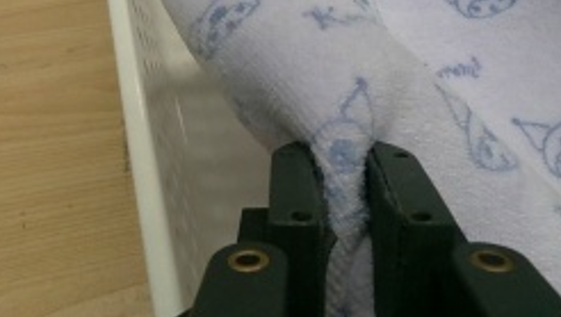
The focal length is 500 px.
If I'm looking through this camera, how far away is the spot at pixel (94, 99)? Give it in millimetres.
About 236 mm
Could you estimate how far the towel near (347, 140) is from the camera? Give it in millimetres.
About 98 mm
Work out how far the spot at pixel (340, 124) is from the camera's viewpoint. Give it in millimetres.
About 98 mm
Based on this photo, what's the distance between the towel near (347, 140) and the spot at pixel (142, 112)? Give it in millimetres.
About 58 mm
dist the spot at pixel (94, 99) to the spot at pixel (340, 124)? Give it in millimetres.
About 172 mm
